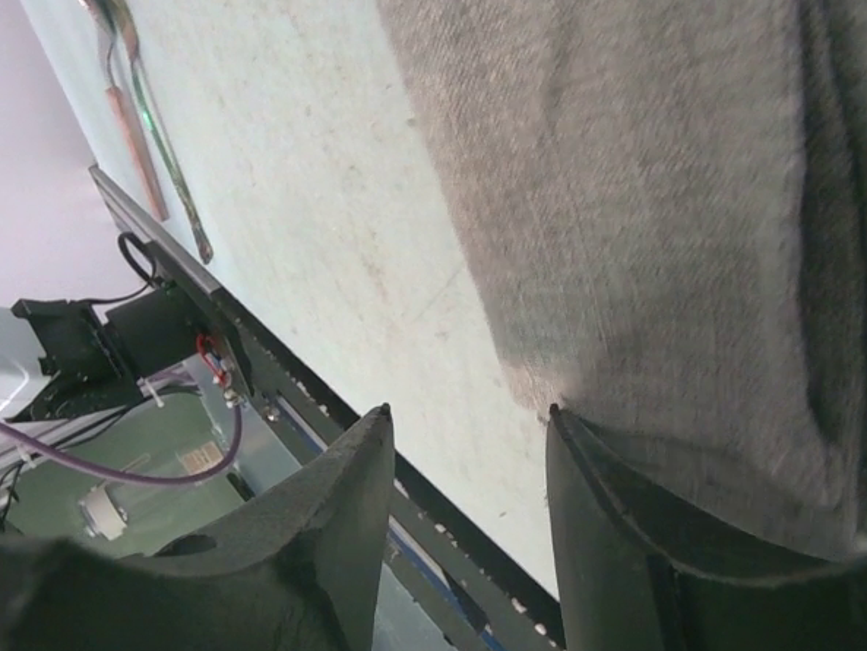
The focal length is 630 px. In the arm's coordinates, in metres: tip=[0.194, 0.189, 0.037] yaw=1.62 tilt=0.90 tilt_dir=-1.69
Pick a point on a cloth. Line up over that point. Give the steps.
Cloth: pixel (765, 177)
Where the gripper would land: (533, 377)
Error right in the image ~ 0.038 m
Error up in the image ~ 0.070 m
Image right, in the arm's axes = (cos(yaw), sin(yaw)) = (cos(1.62), sin(1.62)) = (-0.049, 0.999)
Image up, in the arm's axes = (-sin(yaw), cos(yaw)) = (-0.999, -0.049)
Move = error right * image right + error up * image up = 0.038 * (-0.049, 0.999) + 0.070 * (-0.999, -0.049) = (-0.072, 0.035) m
Goal = tip + move = (0.194, 0.189) + (-0.072, 0.035) = (0.122, 0.224) m
Distance to move = sqrt((-0.072)**2 + 0.035**2) = 0.080 m
Lined up already (within 0.02 m)? 0.080 >= 0.02, so no
